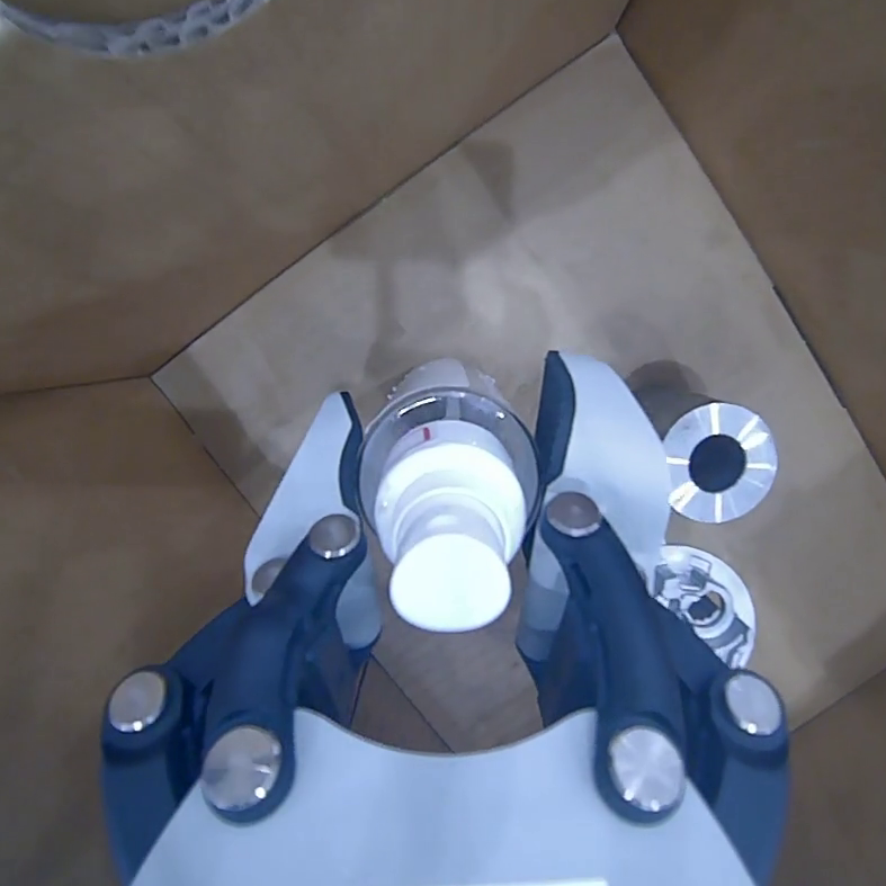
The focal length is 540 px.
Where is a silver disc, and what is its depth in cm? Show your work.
Position in the image: (721, 464)
Edge pixels: (716, 402), (727, 520)
Apparent span = √((727 - 716)² + (520 - 402)²) = 119 px
Physical span ≈ 3.7 cm
Depth = focal length × physical span / apparent span = 540 × 3.7 / 119 = 16.8 cm
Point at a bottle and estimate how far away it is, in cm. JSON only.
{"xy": [441, 453], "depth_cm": 9.1}
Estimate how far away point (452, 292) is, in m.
0.21
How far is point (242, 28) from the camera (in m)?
0.08
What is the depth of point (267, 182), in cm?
13.3
